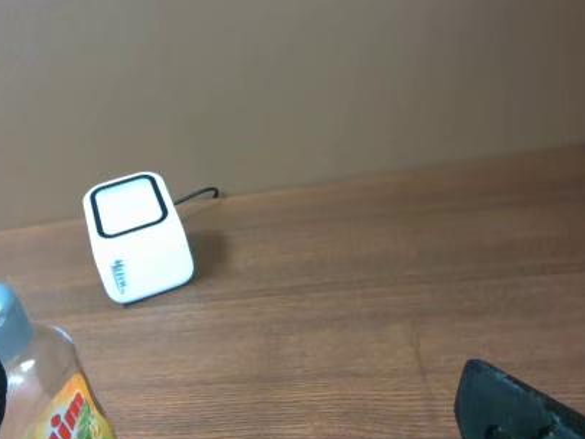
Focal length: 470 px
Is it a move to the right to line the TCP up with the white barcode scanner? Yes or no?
No.
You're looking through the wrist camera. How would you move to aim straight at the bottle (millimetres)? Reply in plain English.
Adjust 78 millimeters left and 106 millimeters down.
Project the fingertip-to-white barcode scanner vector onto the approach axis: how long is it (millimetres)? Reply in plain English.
The white barcode scanner: 320 millimeters.
